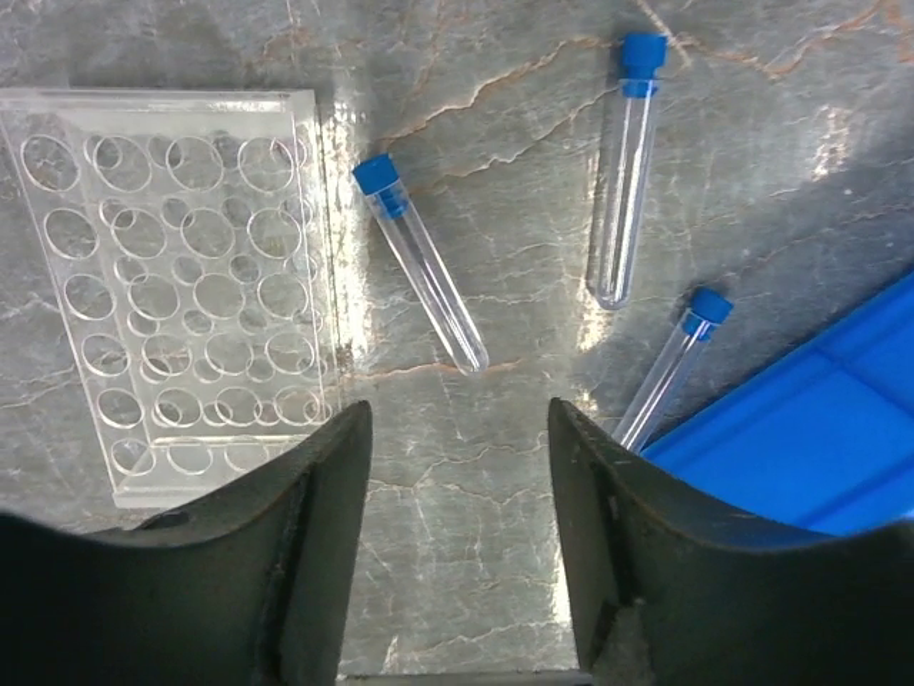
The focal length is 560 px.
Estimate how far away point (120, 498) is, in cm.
23.3
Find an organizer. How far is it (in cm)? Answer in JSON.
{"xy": [179, 203], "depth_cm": 18.1}
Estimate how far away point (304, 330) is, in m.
0.204
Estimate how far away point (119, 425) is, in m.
0.218
